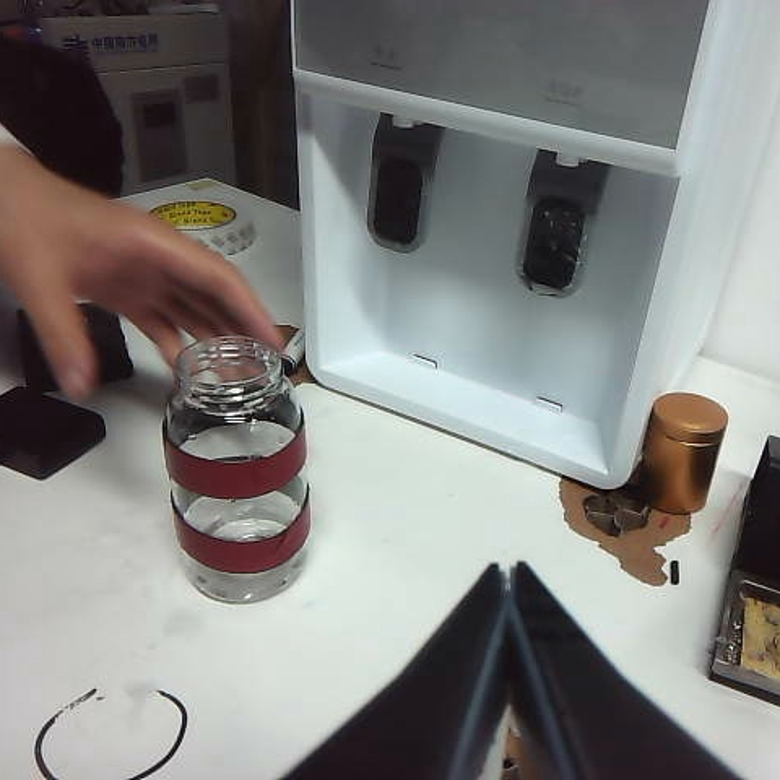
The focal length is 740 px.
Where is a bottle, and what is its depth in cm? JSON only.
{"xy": [233, 426], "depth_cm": 32.7}
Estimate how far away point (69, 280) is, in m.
0.362
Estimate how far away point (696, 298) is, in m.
0.487
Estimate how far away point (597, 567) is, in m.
0.417
